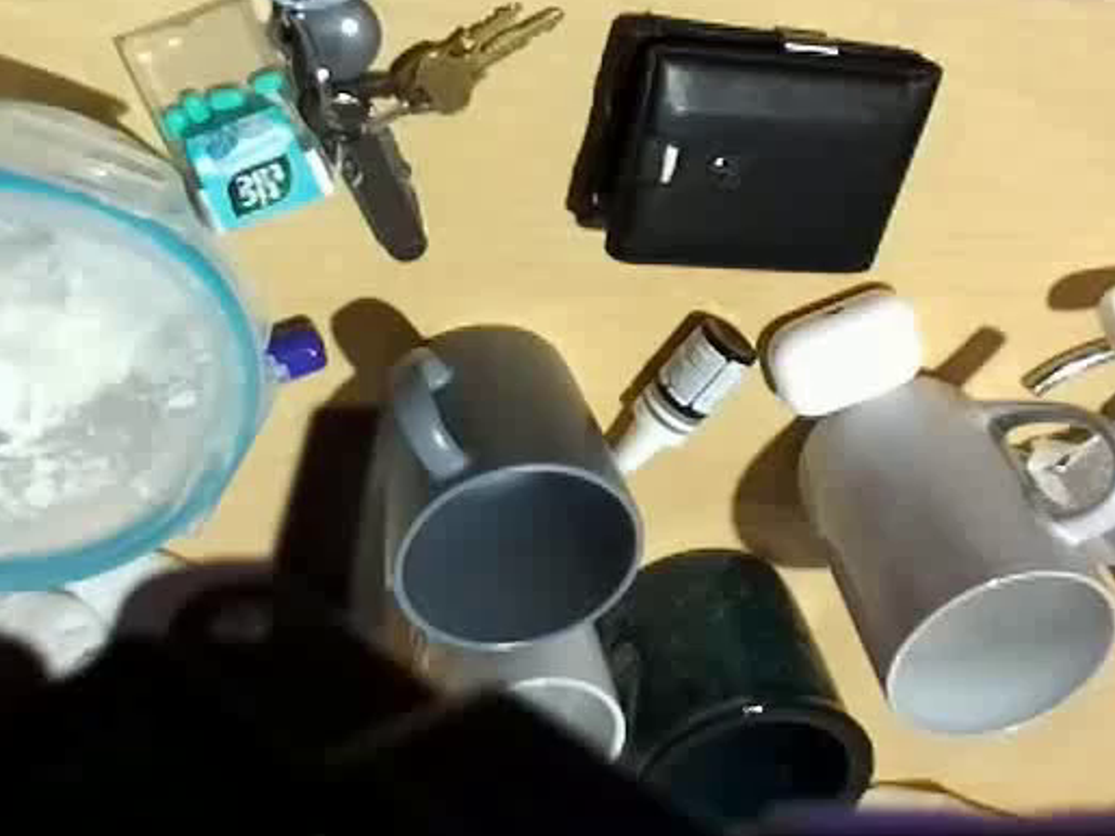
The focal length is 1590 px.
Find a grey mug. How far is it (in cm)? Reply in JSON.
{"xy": [512, 525], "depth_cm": 59.1}
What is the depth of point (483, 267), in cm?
58.6
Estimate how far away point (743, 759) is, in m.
0.67
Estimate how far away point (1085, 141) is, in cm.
60.3
